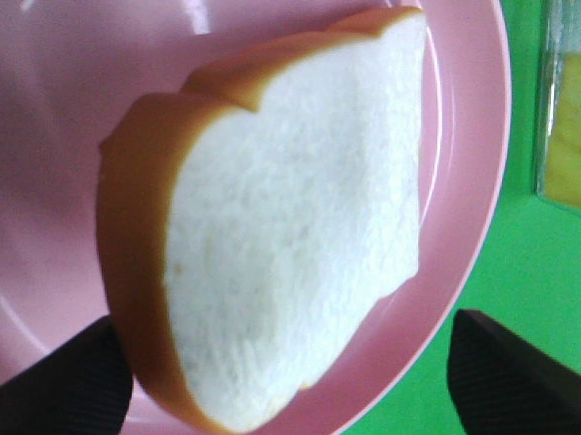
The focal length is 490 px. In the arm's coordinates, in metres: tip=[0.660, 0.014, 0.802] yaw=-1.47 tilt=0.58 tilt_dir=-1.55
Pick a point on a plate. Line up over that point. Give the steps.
Plate: pixel (62, 67)
Spot straight below the gripper: (189, 250)
Gap right in the image: about -0.031 m
Gap up in the image: about 0.061 m
Image right, in the arm's axes = (cos(yaw), sin(yaw)) = (cos(-1.47), sin(-1.47)) = (0.101, -0.995)
Image up, in the arm's axes = (-sin(yaw), cos(yaw)) = (0.995, 0.101)
Move = gap right * image right + gap up * image up = -0.031 * (0.101, -0.995) + 0.061 * (0.995, 0.101) = (0.058, 0.037) m
New position = tip + move = (0.660, 0.014) + (0.058, 0.037) = (0.718, 0.051) m
Distance to move = sqrt(0.058^2 + 0.037^2) = 0.069 m
Lined up before the move (within 0.02 m)? 0.069 >= 0.02, so no
